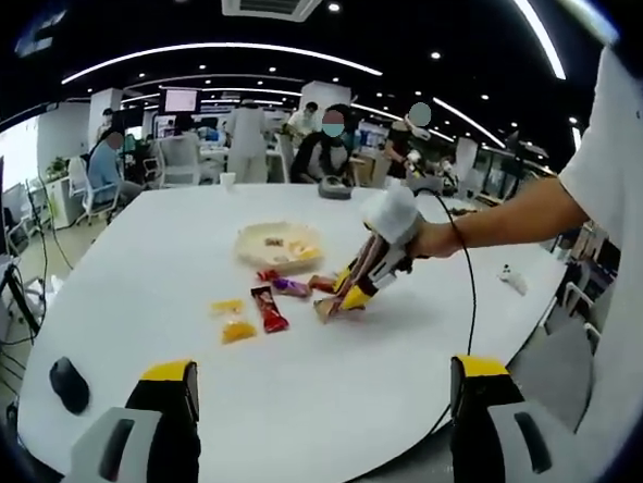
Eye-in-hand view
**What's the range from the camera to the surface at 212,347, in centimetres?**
27.8

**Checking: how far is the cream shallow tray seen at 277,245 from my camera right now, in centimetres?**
56.1

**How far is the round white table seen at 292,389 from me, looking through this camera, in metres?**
0.244

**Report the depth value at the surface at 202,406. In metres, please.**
0.195

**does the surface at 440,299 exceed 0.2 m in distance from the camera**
yes

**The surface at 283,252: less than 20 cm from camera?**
no

